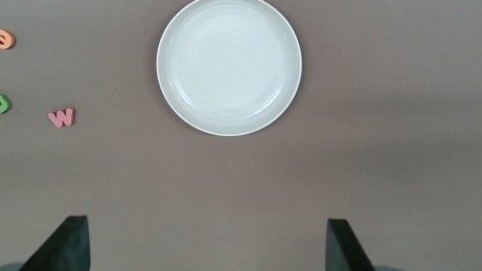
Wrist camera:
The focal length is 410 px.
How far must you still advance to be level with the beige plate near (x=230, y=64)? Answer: 41.5 cm
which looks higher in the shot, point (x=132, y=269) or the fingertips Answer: the fingertips
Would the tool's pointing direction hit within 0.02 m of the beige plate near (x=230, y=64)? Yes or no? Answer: no
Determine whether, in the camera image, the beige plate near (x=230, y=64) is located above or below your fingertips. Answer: above
